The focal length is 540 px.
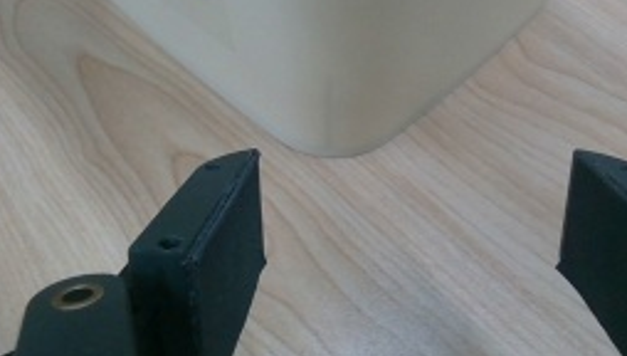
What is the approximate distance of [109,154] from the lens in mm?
168

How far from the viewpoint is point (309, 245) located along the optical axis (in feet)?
0.489

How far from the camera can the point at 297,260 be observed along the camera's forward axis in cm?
14.7

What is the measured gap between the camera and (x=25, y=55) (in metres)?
0.191

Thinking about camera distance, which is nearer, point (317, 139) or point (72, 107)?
point (317, 139)

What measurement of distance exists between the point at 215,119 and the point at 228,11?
59 millimetres

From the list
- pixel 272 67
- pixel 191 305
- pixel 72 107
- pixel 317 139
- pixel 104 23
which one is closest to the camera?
pixel 191 305

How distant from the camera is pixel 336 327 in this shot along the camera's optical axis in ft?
0.448

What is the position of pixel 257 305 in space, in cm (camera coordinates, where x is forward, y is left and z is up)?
(14.0, 1.4, -3.2)

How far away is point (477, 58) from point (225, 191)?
121 millimetres

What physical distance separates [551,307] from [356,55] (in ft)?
0.272

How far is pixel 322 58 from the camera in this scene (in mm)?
130

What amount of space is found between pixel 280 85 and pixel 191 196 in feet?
0.186

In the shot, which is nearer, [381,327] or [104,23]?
[381,327]

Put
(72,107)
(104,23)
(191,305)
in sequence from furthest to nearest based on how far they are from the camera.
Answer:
(104,23) > (72,107) > (191,305)

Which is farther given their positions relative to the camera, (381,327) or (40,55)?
(40,55)

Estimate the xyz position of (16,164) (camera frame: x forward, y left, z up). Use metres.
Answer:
(0.166, 0.086, 0.004)

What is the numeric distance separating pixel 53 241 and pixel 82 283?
3.57 inches

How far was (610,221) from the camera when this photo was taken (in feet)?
0.263

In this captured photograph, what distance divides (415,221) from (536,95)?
0.068m

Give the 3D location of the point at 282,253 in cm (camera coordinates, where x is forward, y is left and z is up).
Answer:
(14.8, 0.8, -2.0)

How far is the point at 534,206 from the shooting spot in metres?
0.154

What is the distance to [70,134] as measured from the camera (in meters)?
0.172
